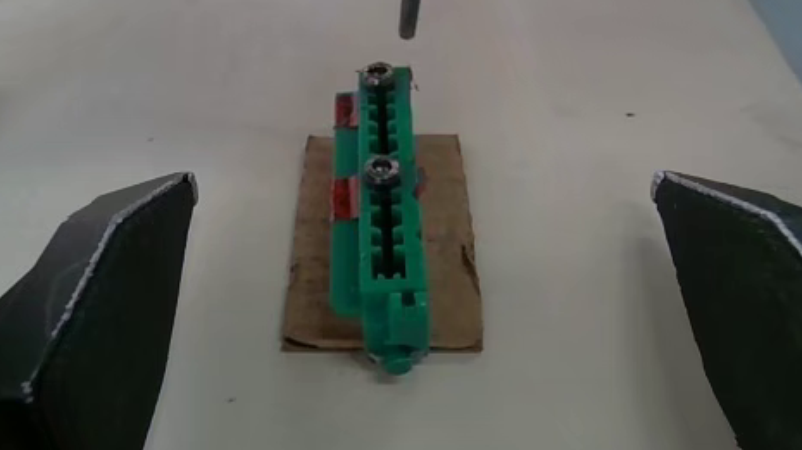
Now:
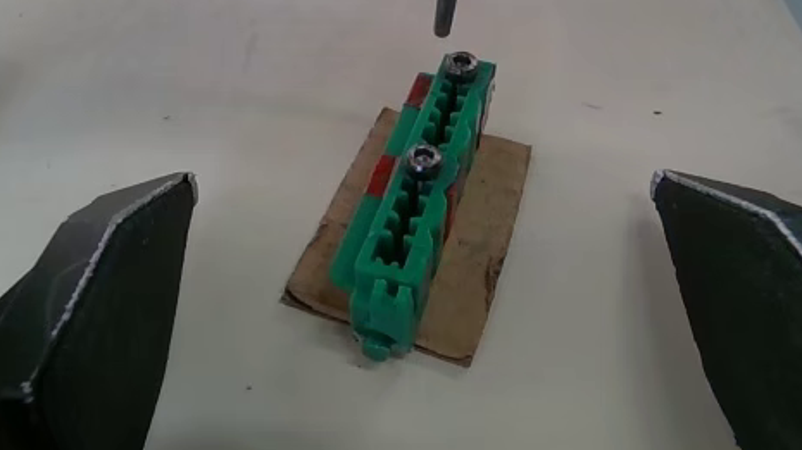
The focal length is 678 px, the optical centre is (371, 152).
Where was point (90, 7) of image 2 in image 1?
[72, 36]
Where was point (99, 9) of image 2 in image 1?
[80, 38]
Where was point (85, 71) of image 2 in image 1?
[68, 98]
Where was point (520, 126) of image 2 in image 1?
[488, 129]
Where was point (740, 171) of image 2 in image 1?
[710, 169]
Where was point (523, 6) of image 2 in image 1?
[495, 18]
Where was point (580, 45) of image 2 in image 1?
[551, 54]
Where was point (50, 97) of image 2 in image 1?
[34, 125]
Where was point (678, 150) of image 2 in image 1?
[649, 151]
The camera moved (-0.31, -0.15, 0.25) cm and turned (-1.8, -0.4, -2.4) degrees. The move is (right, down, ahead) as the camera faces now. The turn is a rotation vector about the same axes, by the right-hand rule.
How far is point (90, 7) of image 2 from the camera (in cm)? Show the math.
In image 1: (72, 36)
Lens distortion: small
Without the rotation = (72, 36) rotated by (1.8, 0.4, 2.4) degrees = (81, 2)
Parallax in x = 81 - 90 = -9 px, too small to triangulate
Estimated depth ≈ 13.9 cm
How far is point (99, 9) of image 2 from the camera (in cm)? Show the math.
In image 1: (80, 38)
Lens distortion: small
Without the rotation = (80, 38) rotated by (1.8, 0.4, 2.4) degrees = (89, 4)
Parallax in x = 89 - 99 = -10 px
Pixels from centre = 89 - 371 = -282 px
Depth = (focal length × move right - pixels from centre × move ahead) / parallax = (678 × (-0.31) - (-282) × 0.25) / (-10) = (-210.18 - (-70.5)) / (-10) = -139.68 / (-10) = 14.0 cm
